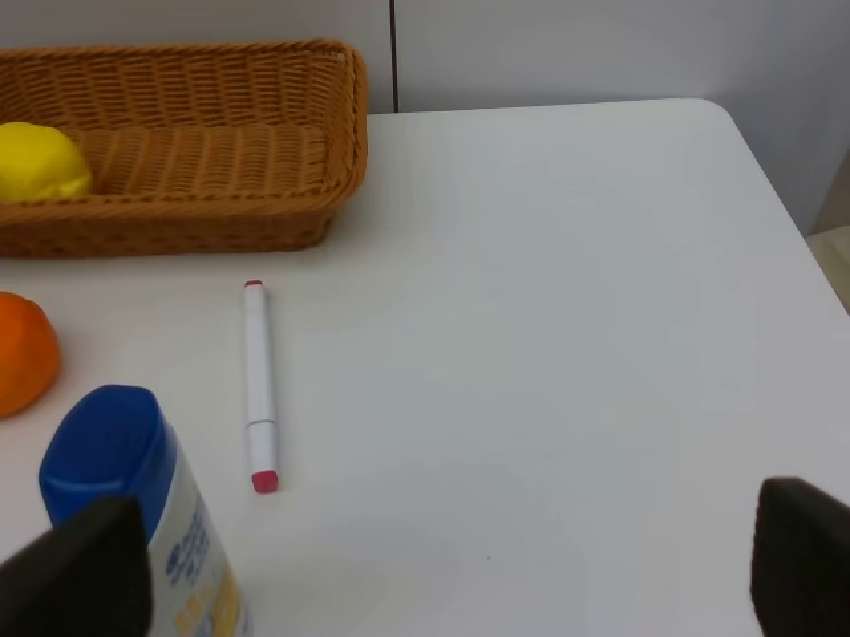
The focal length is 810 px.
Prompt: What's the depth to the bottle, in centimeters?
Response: 25.0 cm

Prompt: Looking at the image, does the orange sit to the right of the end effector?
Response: no

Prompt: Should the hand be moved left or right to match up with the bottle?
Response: left

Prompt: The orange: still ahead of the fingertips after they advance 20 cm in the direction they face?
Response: yes

